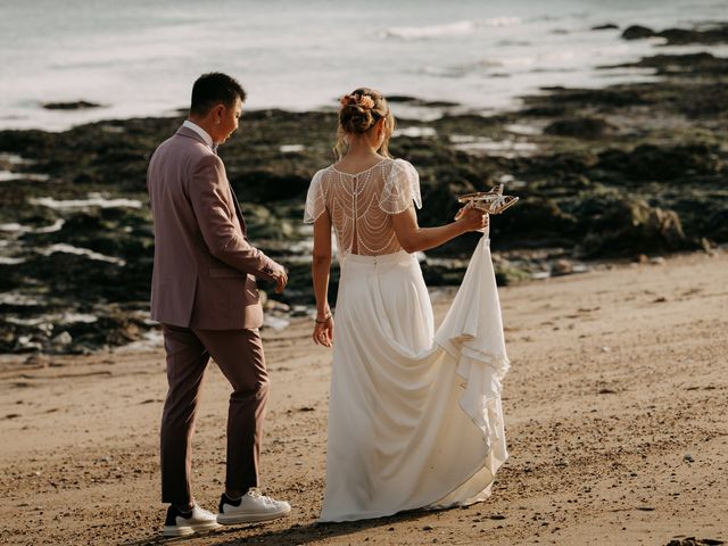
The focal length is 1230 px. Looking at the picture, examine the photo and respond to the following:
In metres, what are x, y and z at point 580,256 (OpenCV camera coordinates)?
(2.49, -0.19, 14.18)

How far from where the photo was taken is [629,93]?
28.5 m

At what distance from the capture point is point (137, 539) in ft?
17.6

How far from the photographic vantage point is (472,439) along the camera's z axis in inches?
207

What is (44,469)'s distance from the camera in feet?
22.3

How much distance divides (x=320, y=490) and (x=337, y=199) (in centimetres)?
147

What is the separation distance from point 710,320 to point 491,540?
489 centimetres

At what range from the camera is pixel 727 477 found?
5.28m

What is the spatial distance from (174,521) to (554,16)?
245 feet

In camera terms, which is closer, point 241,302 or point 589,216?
point 241,302

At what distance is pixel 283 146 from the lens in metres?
22.1

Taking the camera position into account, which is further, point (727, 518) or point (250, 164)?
point (250, 164)

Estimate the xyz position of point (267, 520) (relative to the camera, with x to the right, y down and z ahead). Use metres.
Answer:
(-0.42, 1.08, 5.39)

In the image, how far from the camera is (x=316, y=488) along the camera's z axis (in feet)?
19.5

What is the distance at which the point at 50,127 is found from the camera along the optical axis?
27047mm

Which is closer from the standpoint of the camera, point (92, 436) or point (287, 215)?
point (92, 436)

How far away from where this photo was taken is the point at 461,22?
237 feet

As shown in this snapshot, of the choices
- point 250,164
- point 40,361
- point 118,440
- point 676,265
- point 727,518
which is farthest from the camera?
point 250,164

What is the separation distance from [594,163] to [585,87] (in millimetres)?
14061

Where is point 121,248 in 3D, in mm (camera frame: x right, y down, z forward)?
(-2888, -291, 14664)

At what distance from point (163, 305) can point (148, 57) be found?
45716 mm

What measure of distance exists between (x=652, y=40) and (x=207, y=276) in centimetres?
4772

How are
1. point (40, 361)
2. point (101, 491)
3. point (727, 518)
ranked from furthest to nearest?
point (40, 361)
point (101, 491)
point (727, 518)
